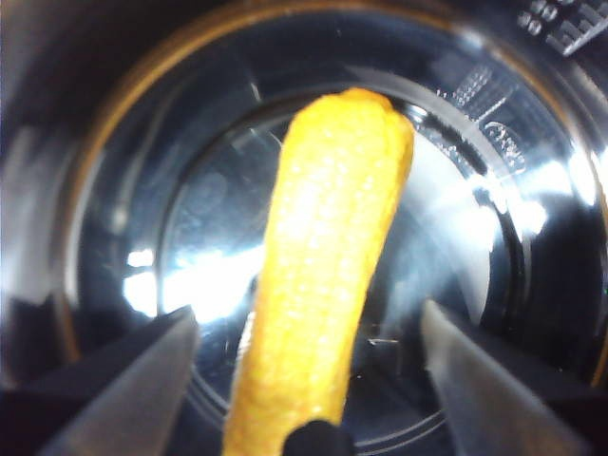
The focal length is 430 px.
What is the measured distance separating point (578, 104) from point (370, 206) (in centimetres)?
7.9

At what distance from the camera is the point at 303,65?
154 mm

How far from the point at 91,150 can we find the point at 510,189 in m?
0.15

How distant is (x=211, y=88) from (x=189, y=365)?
93 millimetres

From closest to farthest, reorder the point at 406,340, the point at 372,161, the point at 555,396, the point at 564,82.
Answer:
the point at 555,396
the point at 372,161
the point at 564,82
the point at 406,340

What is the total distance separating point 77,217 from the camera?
14.6cm

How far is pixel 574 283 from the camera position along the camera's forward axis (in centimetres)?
14.5

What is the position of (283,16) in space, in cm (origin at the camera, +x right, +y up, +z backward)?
(-0.9, 6.8, -13.9)

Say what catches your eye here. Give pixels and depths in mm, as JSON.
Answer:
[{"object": "corn", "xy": [328, 257], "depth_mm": 112}]

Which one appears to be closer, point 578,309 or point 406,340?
point 578,309

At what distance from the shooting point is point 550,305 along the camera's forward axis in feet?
0.49

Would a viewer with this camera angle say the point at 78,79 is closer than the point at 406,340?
Yes

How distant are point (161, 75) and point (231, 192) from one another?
47 millimetres

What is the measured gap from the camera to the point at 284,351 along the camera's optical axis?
114 mm

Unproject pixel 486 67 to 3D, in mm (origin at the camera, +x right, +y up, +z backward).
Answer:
(61, 55, -150)

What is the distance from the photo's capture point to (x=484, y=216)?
16.6cm

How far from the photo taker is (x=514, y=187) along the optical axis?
15.8 centimetres

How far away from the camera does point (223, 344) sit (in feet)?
0.54
